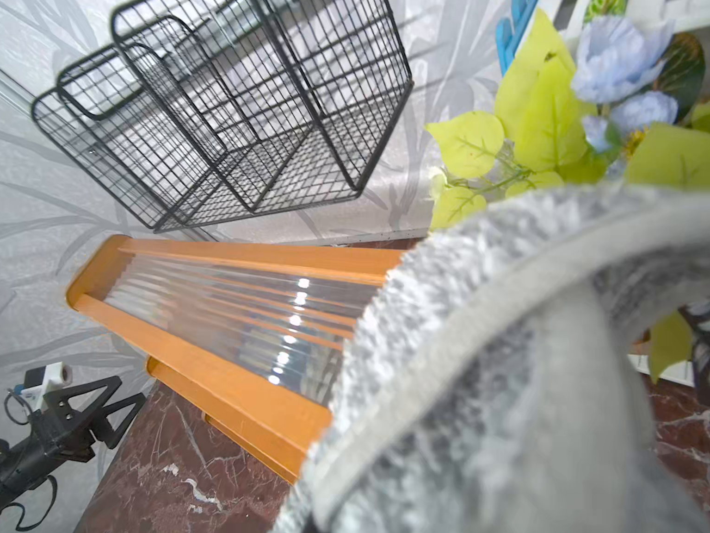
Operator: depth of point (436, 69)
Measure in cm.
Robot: The camera is 37.3 cm from point (436, 69).
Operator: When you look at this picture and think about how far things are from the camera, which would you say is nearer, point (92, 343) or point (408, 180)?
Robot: Going with point (408, 180).
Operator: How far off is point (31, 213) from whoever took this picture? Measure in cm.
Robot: Approximately 66.3 cm.
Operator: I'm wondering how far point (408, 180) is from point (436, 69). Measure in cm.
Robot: Close to 17.6 cm.
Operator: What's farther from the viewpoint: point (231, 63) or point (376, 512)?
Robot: I think point (231, 63).
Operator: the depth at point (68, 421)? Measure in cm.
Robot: Close to 42.2 cm.
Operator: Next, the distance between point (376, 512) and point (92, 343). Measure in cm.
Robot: It comes to 91.9 cm.
